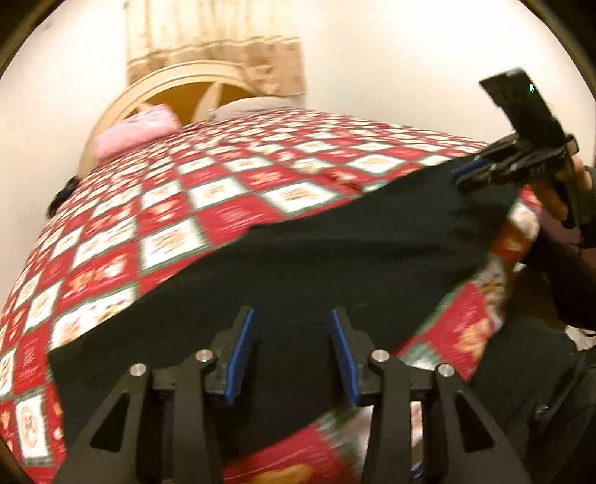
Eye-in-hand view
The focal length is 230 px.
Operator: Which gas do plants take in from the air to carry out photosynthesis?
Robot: Plants take in carbon dioxide for photosynthesis.
Operator: Is the spot at pixel column 134, row 224 further back in the scene than the pink pillow near column 137, row 130?
Robot: No.
Operator: What distance is the spot at pixel column 352, row 68 from the camera at (meters)?
Robot: 1.606 metres.
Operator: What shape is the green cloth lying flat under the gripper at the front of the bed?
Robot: The cloth lying there is black rather than green, and it is spread out in a long, irregular shape.
Operator: From the camera's point of view, which is nearer: the curved headboard near column 167, row 78 or the spot at pixel column 343, row 80?
Robot: The curved headboard near column 167, row 78.
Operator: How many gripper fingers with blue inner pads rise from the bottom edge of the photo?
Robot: Two gripper fingers with blue inner pads rise from the bottom edge.
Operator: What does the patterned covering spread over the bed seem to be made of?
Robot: It seems to be made of fabric.
